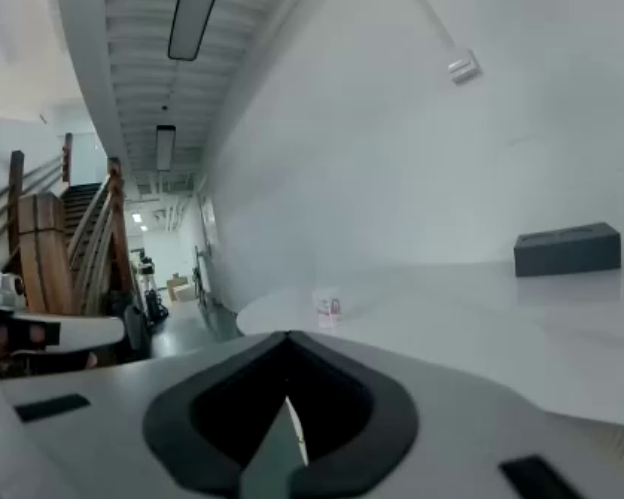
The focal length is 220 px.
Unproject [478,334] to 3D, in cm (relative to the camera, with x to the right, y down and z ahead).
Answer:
(25.9, 13.7, 30.9)

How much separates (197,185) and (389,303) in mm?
3760

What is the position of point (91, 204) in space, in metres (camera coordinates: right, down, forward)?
(-1.638, -0.281, 1.198)

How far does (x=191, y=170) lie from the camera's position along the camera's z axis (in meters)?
3.240

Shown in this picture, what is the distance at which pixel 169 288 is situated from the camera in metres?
3.469

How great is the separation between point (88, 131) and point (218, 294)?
403.2 cm

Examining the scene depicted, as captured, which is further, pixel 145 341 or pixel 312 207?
pixel 145 341

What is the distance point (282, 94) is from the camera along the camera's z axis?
118.0cm

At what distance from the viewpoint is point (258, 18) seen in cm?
114.0

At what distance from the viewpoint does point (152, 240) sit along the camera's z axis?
10.973 feet

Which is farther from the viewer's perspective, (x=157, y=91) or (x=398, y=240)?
(x=157, y=91)

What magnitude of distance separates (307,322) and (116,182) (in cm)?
298.2

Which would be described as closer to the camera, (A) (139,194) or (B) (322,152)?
(B) (322,152)

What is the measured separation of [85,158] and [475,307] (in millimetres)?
5311

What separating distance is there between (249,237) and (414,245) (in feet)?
5.024

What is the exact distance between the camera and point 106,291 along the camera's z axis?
158.4cm

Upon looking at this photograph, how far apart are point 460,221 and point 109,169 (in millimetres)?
3336

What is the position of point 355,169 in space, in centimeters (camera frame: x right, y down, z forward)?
(19.1, -34.1, 92.4)

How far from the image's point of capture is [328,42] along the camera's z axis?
81.6cm

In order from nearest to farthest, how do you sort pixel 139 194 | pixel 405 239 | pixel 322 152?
pixel 405 239
pixel 322 152
pixel 139 194

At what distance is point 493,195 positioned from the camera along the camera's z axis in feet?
1.807

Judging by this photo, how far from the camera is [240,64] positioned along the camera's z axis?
151.9 centimetres

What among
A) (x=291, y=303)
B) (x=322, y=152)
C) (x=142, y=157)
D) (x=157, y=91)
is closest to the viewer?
(x=291, y=303)
